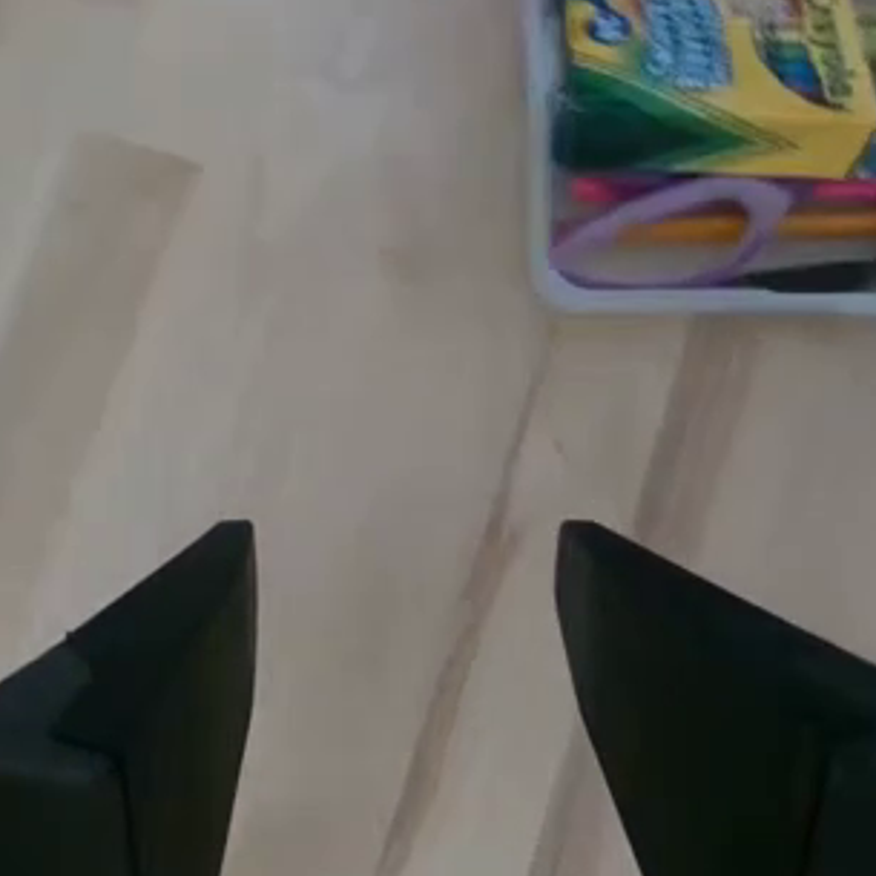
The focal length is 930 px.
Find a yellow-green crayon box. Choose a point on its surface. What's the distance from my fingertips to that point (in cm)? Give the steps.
Where the fingertips would meet: pixel (412, 567), depth ≈ 11.0 cm
Yellow-green crayon box: pixel (716, 81), depth ≈ 29.4 cm
Forward = object depth − fingertip depth = 29.4 − 11.0 = 18.4 cm
Right of the fingertips ≈ 11.4 cm
Down from the fingertips ≈ -12.2 cm
Straight-line distance = √(forward² + right² + down²) = √(18.4² + 11.4² + (-12.2)²) = 24.8 cm
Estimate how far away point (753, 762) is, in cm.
6.6
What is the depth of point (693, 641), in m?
0.074
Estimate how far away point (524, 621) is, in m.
0.313
